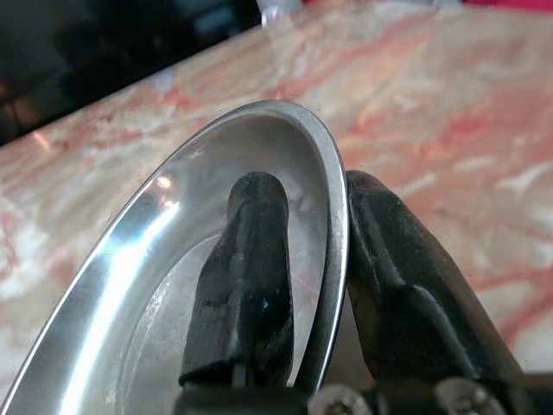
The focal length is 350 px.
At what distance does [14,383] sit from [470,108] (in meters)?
0.317

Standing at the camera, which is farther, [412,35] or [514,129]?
[412,35]

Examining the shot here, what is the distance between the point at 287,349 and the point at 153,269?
6.16 inches

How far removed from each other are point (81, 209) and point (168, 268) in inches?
7.59

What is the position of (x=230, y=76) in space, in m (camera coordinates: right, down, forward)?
(-0.069, -0.186, 0.515)

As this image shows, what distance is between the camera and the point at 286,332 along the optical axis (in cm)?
6.5

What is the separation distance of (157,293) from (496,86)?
26.8 centimetres

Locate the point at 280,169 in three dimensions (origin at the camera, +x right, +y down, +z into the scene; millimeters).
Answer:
(2, -14, 156)

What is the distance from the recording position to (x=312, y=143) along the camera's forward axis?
4.31 inches

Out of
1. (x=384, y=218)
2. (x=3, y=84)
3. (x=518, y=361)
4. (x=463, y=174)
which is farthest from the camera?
(x=3, y=84)

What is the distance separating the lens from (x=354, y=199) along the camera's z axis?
0.079 meters

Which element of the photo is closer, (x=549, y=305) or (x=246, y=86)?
(x=549, y=305)

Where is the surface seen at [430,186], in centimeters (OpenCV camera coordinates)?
(8.6, -0.9, 19.5)

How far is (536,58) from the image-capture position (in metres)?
0.261

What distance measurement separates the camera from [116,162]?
40.9 cm

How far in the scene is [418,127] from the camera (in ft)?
0.798

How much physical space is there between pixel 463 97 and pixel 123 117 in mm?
489

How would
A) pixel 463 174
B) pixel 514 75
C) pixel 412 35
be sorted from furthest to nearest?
pixel 412 35 > pixel 514 75 > pixel 463 174

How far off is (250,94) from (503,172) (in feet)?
0.996

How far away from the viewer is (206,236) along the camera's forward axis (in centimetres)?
19.9

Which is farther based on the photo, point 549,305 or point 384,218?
point 549,305

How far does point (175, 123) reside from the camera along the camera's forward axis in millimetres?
440

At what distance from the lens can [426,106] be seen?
0.856 feet
